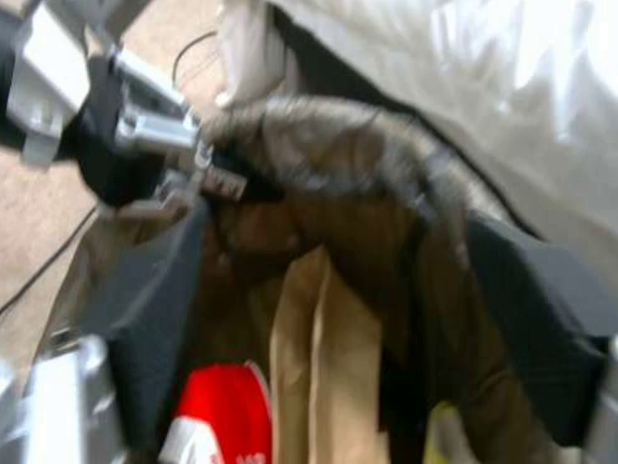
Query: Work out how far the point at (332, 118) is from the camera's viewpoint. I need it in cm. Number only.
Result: 21.9
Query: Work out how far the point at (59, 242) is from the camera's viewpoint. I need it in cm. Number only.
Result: 73.2
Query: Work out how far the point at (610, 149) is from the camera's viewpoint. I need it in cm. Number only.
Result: 22.5
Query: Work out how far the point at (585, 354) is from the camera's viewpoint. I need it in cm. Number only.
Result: 8.4
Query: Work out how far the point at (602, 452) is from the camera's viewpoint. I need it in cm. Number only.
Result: 8.5
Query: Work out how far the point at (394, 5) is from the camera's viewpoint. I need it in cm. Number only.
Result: 40.9
